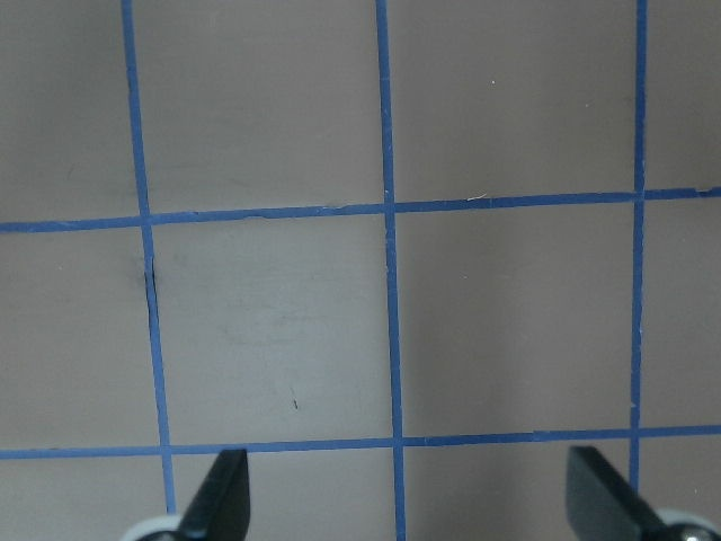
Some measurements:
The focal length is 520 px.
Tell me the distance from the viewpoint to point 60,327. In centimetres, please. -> The camera is 52.9 cm from point 60,327.
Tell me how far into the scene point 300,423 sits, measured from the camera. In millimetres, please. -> Around 536 mm.
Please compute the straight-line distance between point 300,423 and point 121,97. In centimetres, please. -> That's roughly 36.7 cm.
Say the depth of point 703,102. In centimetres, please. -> Looks like 49.3 cm.
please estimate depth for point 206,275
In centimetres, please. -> It's roughly 52.1 cm from the lens.
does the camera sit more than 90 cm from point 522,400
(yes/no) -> No
